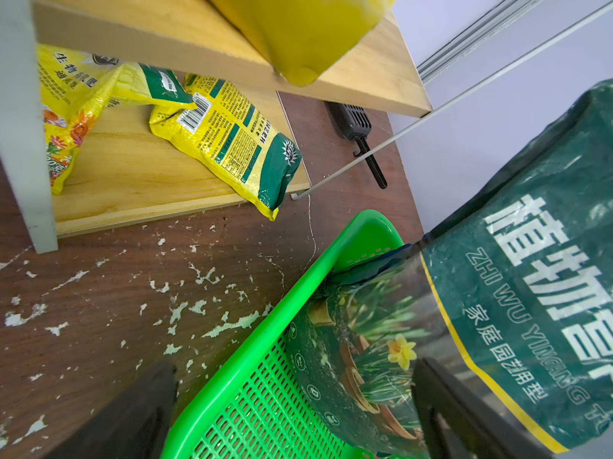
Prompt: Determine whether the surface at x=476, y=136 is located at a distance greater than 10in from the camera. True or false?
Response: true

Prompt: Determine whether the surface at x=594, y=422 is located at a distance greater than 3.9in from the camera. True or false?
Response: true

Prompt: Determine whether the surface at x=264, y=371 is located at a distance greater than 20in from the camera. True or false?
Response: false

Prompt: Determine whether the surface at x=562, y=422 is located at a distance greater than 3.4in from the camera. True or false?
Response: true

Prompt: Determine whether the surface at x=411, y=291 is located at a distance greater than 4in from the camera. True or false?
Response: true

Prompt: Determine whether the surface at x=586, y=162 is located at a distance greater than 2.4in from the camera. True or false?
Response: true

